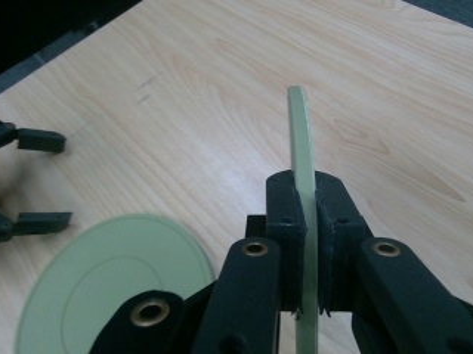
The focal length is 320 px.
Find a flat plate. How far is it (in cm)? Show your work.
Location: (111, 280)
Edges: (17, 330), (189, 234)
Apparent size = √((189 - 17)² + (330 - 234)²) = 197 px
Real size ≈ 14.8 cm
Depth = focal length · real size / apparent size = 320 · 14.8 / 197 = 24.0 cm
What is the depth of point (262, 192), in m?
0.29
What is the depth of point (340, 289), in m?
0.08
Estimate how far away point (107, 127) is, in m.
0.35
